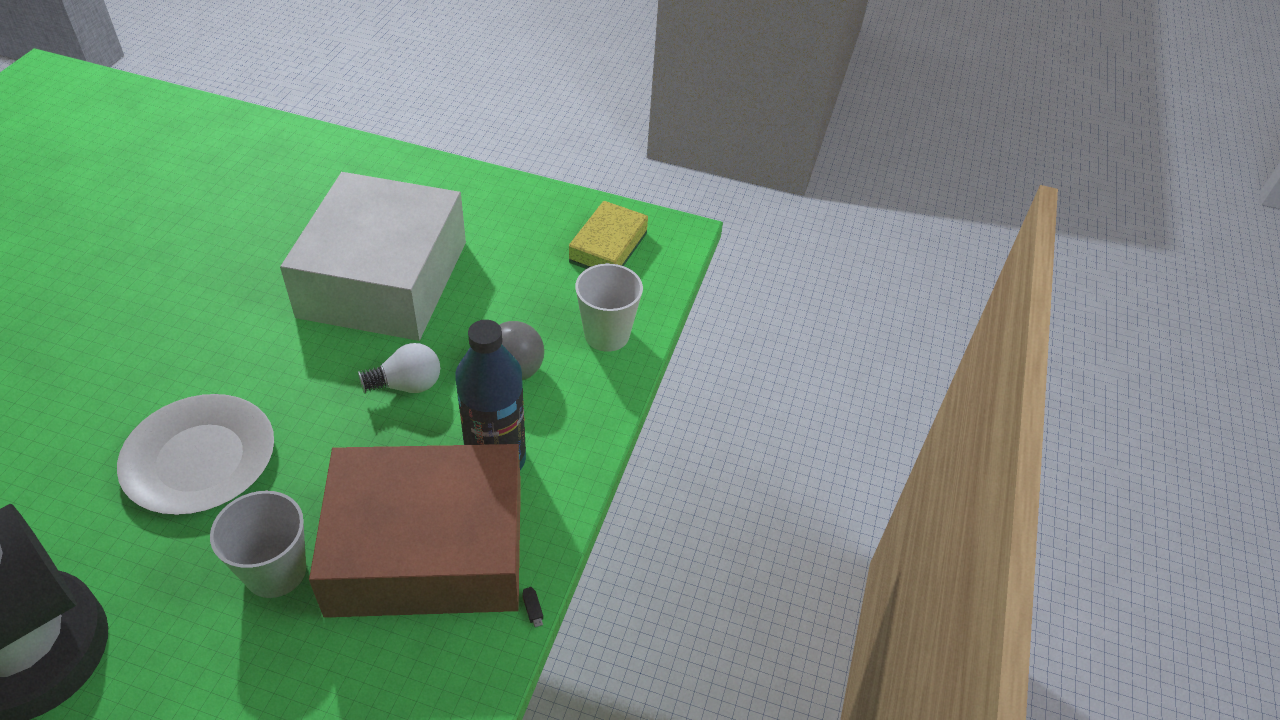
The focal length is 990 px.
How far is the plate at column 195, row 454 from where the picture was taken? Use a full sentence.
From the lens, the plate at column 195, row 454 is about 100.4cm away.
How far is the box at column 419, row 531 from where the picture was taken? Use a full sentence.
From the lens, the box at column 419, row 531 is about 88.3cm away.
How far is the sponge at column 608, row 236 from where the picture was taken? Use a full sentence.
From the lens, the sponge at column 608, row 236 is about 122.0cm away.
How far is pixel column 180, row 443 from where the picture was taken? Use a full sentence.
From the lens, pixel column 180, row 443 is about 101.2cm away.
How far is the cup at column 260, row 540 from where the picture was taken? Use a full sentence.
From the lens, the cup at column 260, row 540 is about 92.7cm away.
How far is pixel column 241, row 559 from where the picture was taken? Use a full sentence.
From the lens, pixel column 241, row 559 is about 91.1cm away.
